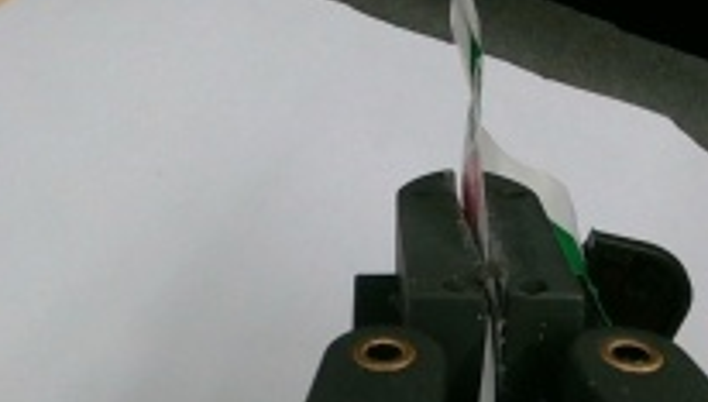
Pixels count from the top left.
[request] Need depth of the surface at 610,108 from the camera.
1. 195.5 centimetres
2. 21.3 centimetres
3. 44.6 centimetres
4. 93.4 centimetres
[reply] 3.
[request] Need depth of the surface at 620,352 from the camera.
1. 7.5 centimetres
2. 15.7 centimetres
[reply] 1.
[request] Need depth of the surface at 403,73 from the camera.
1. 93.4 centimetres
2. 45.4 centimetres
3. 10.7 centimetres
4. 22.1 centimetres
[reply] 2.
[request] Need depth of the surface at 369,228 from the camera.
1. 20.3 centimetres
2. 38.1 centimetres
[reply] 2.
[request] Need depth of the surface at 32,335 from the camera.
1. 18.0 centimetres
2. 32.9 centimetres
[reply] 2.
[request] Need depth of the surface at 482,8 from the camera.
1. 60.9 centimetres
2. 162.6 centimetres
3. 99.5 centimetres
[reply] 2.
